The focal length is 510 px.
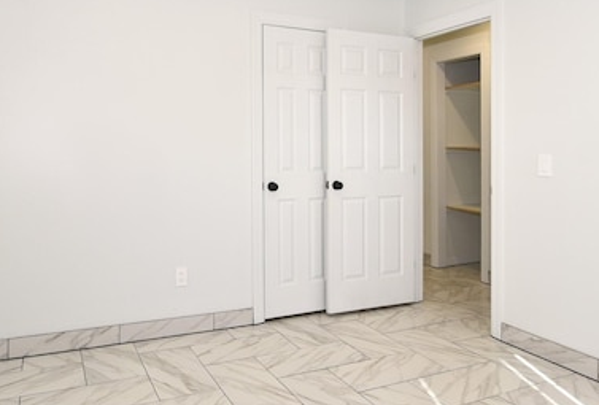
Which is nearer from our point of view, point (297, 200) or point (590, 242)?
point (590, 242)

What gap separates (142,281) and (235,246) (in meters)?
0.68

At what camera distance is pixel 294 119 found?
12.3 ft

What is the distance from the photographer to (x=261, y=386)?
2.74 meters

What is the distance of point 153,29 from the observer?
320cm

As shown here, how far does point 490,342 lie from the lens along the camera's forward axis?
3451 millimetres

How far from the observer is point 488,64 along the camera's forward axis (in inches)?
185

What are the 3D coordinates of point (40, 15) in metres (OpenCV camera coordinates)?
(-1.57, -1.13, 2.89)

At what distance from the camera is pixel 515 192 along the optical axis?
10.9 feet

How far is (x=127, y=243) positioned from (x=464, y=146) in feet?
12.1

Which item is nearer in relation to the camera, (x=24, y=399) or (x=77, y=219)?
(x=24, y=399)

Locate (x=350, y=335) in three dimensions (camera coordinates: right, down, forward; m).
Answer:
(0.33, 0.88, 3.51)

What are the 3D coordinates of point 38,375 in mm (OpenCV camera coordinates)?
(-1429, 938, 2803)

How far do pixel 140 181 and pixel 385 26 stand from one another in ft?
7.72

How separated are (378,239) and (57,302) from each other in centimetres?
232

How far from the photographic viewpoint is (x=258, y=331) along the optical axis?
3590 millimetres

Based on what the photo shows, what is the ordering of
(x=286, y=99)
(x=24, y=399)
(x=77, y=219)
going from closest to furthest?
(x=24, y=399), (x=77, y=219), (x=286, y=99)

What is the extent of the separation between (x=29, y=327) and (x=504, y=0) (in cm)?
362

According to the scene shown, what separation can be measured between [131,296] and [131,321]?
163 mm

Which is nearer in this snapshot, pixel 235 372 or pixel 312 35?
pixel 235 372

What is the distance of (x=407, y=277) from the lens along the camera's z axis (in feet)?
13.7

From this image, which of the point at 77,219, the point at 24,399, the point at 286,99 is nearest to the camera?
the point at 24,399

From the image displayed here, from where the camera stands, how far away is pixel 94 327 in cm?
321
